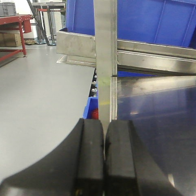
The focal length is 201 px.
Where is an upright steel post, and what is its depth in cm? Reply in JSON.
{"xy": [106, 61], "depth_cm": 60.4}
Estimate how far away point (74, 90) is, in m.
2.25
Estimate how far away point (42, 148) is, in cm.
139.0
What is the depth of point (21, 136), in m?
1.50
